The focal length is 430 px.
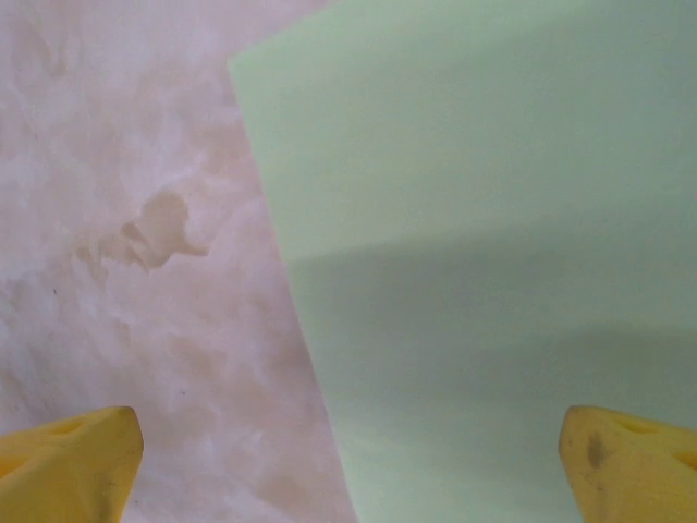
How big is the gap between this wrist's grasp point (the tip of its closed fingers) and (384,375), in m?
0.045

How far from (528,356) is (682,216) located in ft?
0.160

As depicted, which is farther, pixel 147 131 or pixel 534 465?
pixel 147 131

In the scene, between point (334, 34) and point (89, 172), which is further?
point (89, 172)

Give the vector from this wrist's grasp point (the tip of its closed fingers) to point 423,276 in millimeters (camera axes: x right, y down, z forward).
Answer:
(21, -32, 30)

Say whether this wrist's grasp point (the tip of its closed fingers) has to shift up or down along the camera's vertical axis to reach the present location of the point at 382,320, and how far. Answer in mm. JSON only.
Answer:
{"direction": "up", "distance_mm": 18}

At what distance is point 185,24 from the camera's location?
13.8 cm

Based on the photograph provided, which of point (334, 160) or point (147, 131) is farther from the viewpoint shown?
point (147, 131)

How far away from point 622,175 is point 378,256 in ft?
0.211

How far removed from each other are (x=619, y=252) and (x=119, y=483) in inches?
4.75

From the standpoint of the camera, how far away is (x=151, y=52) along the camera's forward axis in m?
0.147

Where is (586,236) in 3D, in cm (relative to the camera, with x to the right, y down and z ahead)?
(5.7, -0.7, 10.2)

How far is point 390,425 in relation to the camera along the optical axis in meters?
0.141

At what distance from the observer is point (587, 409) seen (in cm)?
8.6

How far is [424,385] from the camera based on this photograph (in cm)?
13.2

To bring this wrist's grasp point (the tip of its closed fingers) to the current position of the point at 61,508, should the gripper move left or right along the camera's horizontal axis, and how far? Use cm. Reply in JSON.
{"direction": "left", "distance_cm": 4.8}

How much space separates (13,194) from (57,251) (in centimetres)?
3.7

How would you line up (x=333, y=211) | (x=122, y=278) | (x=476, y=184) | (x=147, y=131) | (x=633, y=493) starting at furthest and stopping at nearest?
(x=122, y=278)
(x=147, y=131)
(x=333, y=211)
(x=476, y=184)
(x=633, y=493)

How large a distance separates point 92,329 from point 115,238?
2.16 inches

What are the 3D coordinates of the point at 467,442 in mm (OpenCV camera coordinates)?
(36, 54, 130)

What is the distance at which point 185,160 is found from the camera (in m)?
0.152

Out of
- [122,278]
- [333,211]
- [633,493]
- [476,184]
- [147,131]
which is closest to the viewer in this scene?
[633,493]

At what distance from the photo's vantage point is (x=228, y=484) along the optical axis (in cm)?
18.7

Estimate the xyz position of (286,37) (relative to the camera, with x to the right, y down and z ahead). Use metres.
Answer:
(-0.018, -0.066, 0.124)

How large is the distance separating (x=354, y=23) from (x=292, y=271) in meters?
0.076

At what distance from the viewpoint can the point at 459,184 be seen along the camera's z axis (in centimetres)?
11.3

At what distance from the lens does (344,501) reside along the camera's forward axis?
0.520ft
